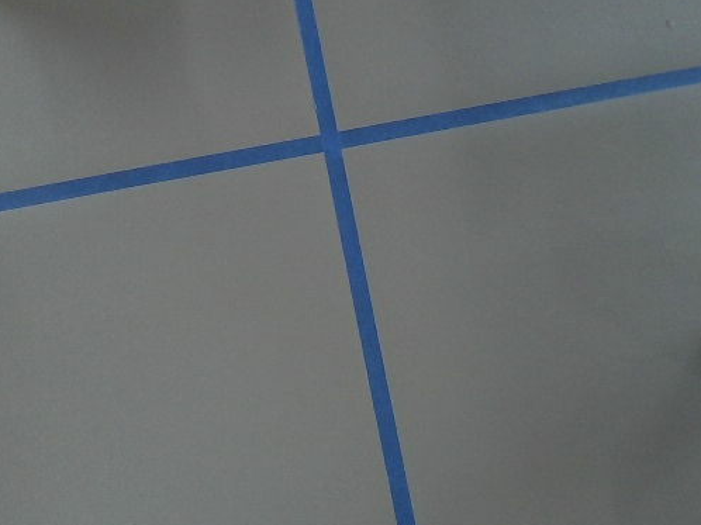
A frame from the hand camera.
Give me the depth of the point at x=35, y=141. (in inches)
It's 14.0 in away.
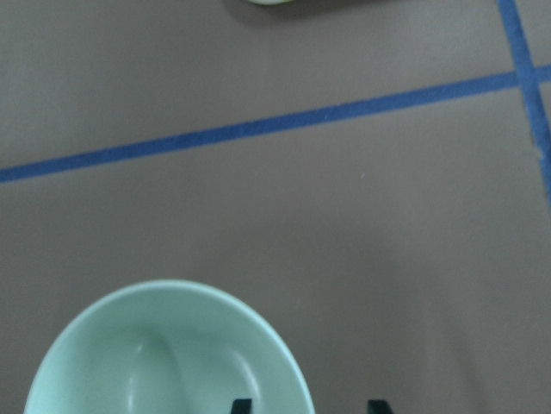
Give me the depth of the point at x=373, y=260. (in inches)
It's 8.7 in away.
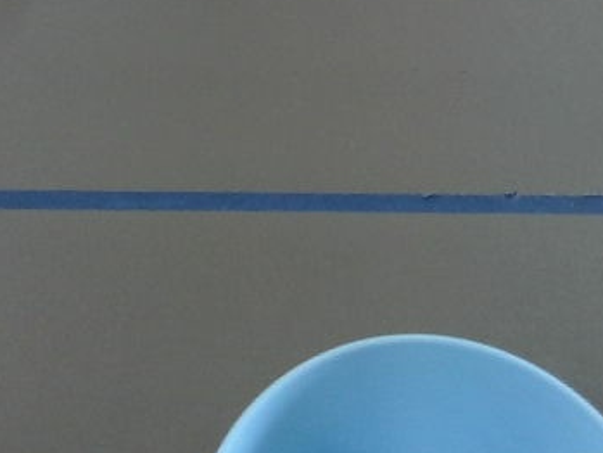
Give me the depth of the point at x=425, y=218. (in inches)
It's 11.6 in away.
